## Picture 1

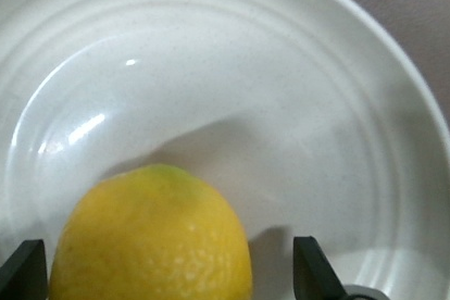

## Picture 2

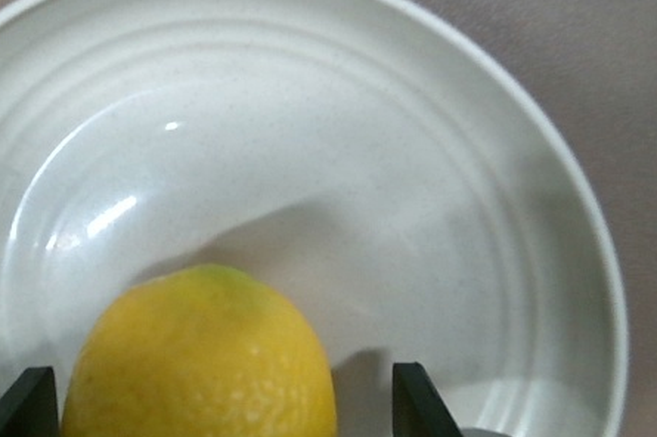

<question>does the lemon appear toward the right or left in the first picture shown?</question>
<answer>left</answer>
